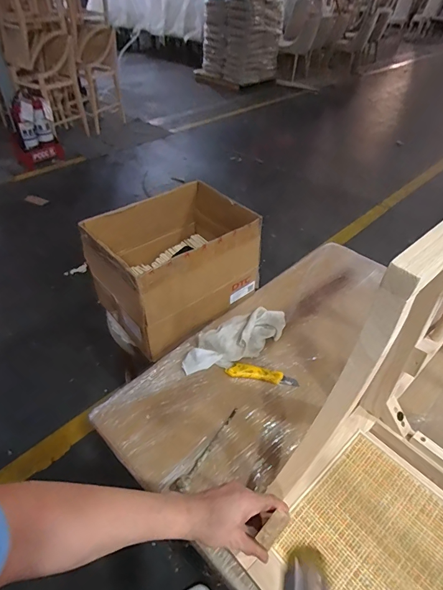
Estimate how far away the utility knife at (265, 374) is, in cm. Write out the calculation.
Edges: (224, 369), (297, 382)
True size across the view ≈ 17.9 cm
Apparent size = √((297 - 224)² + (382 - 369)²) = 74 px
Focal length ≈ 360 px
Depth = focal length · true size / apparent size = 360 · 17.9 / 74 = 87.1 cm
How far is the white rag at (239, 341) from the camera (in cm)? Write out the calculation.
Edges: (181, 363), (285, 322)
True size across the view ≈ 28.7 cm
Apparent size = √((285 - 181)² + (363 - 322)²) = 112 px
Depth = focal length · true size / apparent size = 360 · 28.7 / 112 = 92.2 cm
